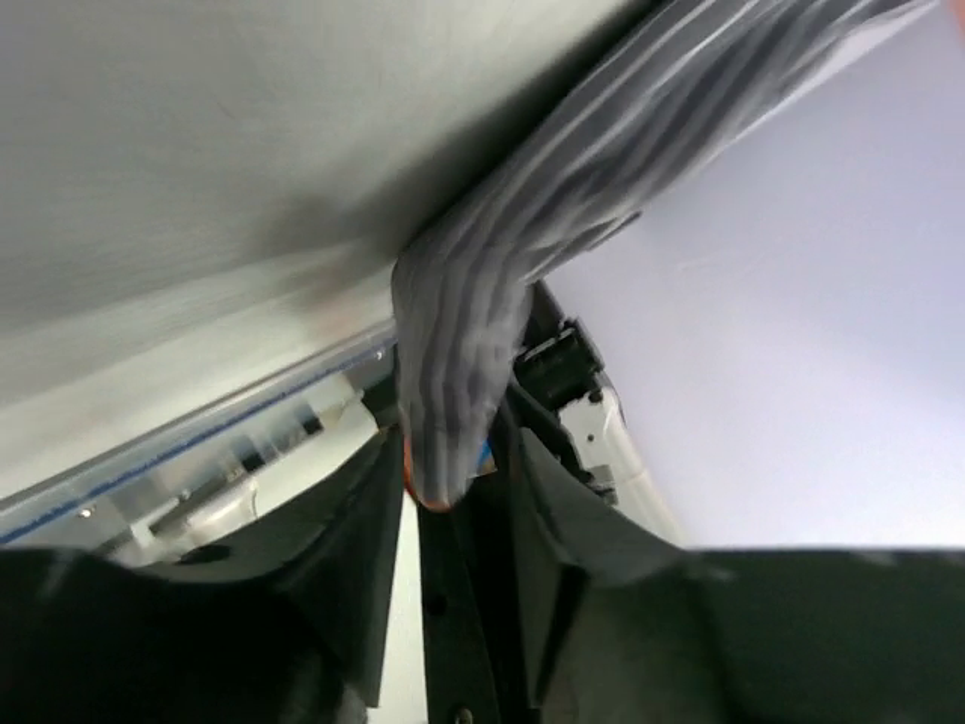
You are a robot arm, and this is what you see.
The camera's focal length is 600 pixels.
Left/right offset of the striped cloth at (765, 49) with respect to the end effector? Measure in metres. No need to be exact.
right: 0.07 m
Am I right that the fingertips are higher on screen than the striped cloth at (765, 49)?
no
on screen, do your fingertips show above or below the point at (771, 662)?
above
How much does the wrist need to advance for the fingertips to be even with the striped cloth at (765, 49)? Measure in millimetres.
roughly 51 mm
